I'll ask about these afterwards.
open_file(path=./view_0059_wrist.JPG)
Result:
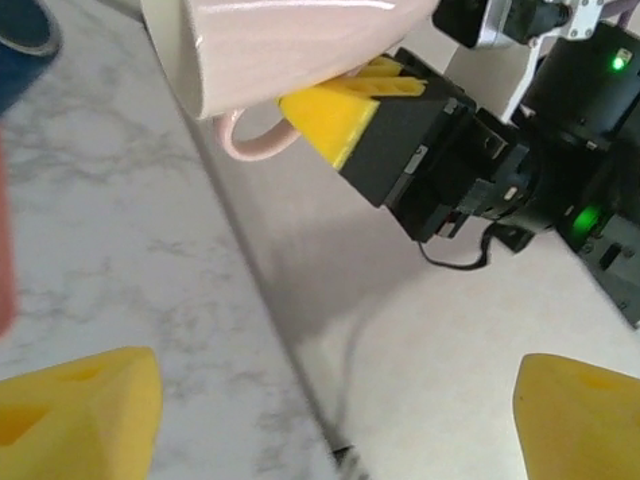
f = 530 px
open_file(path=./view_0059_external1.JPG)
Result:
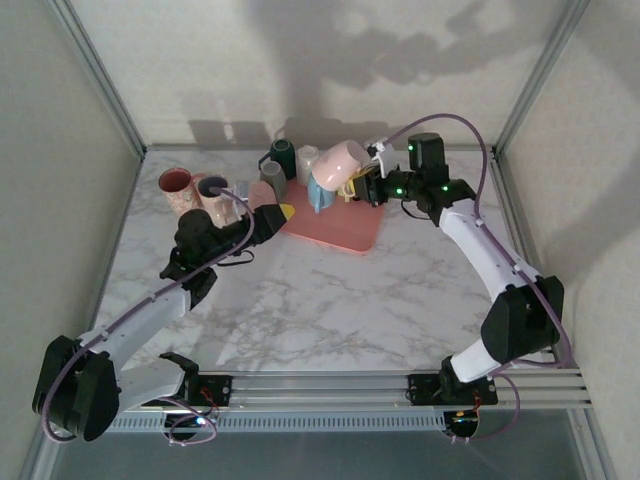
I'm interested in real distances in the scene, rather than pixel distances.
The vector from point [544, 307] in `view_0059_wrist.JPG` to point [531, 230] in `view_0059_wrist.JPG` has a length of 0.439 m.
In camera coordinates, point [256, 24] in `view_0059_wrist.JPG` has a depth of 0.157 m.
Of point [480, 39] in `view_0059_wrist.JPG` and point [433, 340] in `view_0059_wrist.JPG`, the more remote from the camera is point [433, 340] in `view_0059_wrist.JPG`.
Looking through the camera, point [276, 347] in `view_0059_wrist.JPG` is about 0.727 m away.
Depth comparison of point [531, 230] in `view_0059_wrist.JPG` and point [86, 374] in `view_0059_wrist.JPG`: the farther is point [531, 230] in `view_0059_wrist.JPG`.
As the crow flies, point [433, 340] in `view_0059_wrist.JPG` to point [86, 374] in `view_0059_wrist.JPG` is 0.719 m.
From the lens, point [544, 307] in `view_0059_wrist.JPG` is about 0.714 m away.
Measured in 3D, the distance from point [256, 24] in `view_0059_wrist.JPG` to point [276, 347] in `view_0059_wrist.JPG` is 0.608 m.
